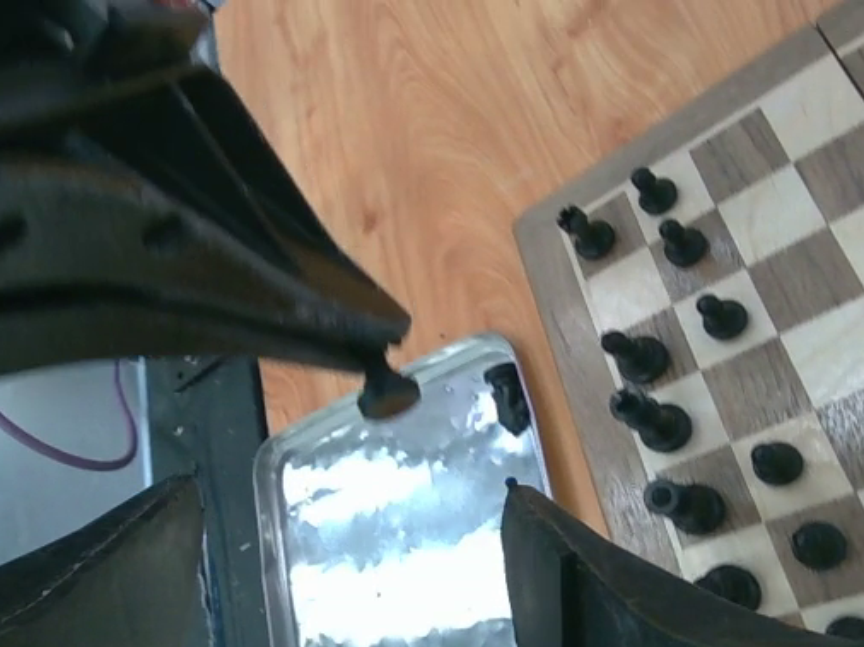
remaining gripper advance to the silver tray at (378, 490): 13.9 centimetres
